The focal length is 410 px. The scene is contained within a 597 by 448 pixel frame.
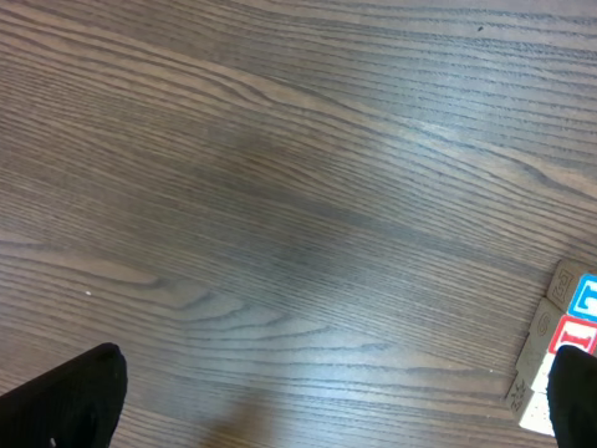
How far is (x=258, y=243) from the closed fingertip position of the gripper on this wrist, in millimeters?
211

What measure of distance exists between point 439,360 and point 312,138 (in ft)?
0.637

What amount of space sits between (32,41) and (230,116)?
14.3 cm

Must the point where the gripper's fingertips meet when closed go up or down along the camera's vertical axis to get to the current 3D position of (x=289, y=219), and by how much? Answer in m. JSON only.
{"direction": "up", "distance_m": 0.037}

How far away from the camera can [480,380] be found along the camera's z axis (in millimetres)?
305

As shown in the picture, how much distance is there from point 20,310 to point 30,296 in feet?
0.052

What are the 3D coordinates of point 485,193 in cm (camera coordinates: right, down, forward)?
(13.1, -2.1, 27.2)

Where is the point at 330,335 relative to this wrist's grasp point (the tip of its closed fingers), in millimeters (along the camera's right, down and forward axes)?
(18, 52, 216)

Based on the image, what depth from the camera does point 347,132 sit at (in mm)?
275

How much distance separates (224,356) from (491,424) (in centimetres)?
22.3

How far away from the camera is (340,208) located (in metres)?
0.288

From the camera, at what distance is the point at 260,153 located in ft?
0.939

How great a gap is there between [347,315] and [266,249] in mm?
79

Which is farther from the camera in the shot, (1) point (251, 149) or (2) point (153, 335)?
(2) point (153, 335)

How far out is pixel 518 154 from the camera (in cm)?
26.3

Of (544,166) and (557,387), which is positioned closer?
(557,387)

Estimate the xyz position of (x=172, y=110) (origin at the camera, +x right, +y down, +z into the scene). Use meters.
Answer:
(-0.087, -0.079, 0.287)

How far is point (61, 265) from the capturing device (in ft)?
1.067

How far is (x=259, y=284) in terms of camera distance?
12.16 inches

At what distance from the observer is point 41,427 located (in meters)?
0.071

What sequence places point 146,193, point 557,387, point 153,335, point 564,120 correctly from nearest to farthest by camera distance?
point 557,387 → point 564,120 → point 146,193 → point 153,335

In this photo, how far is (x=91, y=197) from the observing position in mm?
309

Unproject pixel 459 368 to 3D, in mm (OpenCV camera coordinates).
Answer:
(126, 113, 305)

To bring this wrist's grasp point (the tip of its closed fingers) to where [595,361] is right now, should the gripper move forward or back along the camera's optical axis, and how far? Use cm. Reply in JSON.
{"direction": "back", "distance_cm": 1.8}

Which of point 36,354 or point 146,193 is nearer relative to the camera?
point 146,193

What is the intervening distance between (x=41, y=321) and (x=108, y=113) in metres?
0.178

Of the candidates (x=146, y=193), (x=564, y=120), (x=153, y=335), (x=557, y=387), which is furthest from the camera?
(x=153, y=335)
